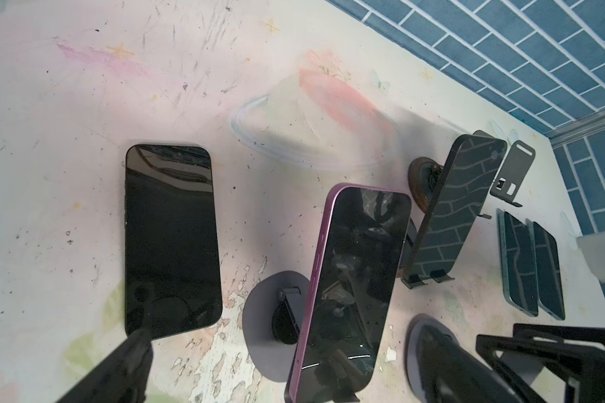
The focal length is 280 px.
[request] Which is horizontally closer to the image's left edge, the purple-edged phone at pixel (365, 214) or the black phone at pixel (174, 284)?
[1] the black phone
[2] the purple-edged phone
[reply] [1] the black phone
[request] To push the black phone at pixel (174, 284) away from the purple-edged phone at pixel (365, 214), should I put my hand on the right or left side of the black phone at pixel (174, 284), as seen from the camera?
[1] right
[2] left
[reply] [1] right
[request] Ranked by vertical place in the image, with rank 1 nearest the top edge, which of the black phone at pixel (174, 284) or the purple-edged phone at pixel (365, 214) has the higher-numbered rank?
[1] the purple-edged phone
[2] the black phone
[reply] [2] the black phone
